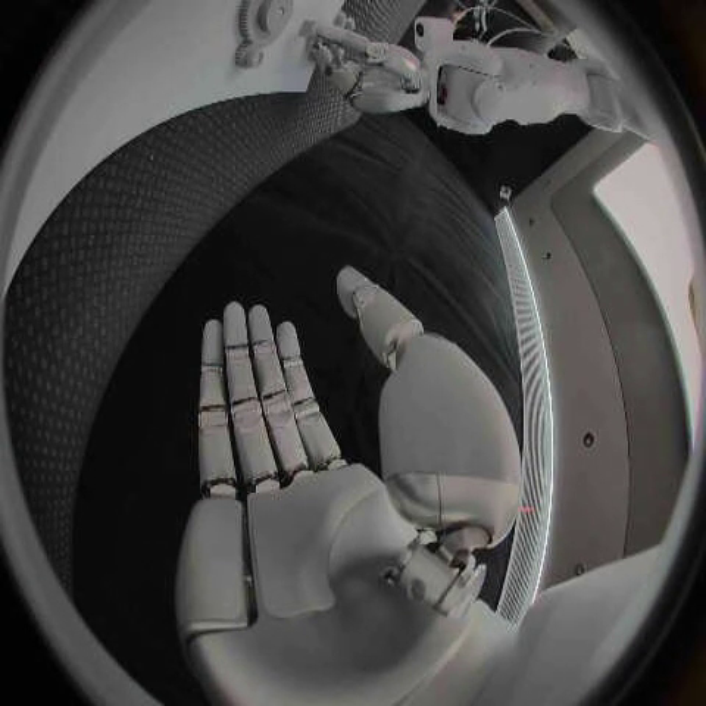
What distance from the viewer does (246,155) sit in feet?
0.642

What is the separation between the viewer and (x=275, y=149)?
24.7 cm

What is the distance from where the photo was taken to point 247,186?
0.793 feet

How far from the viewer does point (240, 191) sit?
0.768 feet

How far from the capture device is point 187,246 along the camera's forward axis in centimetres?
18.6

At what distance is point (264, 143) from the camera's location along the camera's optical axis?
21.1 centimetres

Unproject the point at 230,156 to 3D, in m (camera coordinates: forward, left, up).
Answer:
(0.170, 0.142, 0.190)

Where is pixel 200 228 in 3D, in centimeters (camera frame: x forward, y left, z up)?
(19.5, 18.8, 12.7)

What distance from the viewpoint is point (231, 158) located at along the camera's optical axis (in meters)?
0.174

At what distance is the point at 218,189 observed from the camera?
186 millimetres

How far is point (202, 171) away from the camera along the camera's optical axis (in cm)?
14.4
